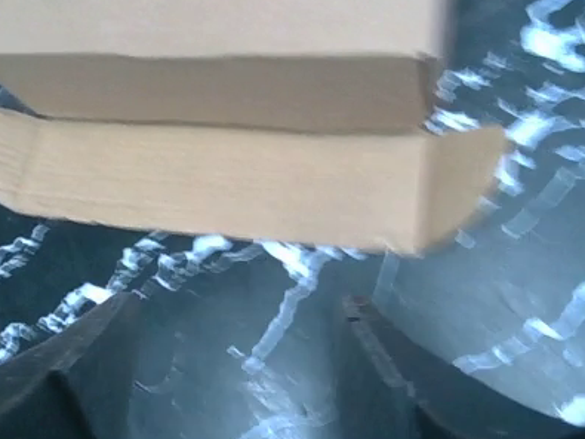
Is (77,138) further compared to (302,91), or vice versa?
(77,138)

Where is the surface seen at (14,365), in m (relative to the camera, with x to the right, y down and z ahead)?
(-0.043, 0.022, 0.097)

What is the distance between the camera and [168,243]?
0.269m

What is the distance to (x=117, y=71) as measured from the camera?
24.3 centimetres

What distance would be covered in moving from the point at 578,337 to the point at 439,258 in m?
0.054

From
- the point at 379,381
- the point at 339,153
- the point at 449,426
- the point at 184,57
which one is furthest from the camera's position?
the point at 339,153

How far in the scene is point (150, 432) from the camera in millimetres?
252

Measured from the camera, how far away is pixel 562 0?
0.251 m

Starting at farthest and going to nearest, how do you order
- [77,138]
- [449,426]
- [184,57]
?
[77,138]
[184,57]
[449,426]

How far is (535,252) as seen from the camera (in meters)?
0.233

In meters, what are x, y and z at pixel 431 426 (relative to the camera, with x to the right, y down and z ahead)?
(0.016, 0.024, 0.075)

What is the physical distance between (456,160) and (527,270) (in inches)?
1.89

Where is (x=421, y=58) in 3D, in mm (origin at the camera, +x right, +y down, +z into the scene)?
(41, -51, 205)

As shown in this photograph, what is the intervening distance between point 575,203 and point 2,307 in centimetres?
24.0

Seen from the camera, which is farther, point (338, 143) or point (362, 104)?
point (338, 143)

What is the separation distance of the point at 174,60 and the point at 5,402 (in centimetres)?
16.8

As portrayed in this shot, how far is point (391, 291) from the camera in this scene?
242 millimetres

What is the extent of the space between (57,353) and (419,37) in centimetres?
15.0

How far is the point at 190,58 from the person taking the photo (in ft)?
0.740

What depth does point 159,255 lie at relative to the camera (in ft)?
0.880

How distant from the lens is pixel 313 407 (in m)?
0.239

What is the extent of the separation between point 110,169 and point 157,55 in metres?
0.072

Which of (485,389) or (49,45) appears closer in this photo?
(485,389)
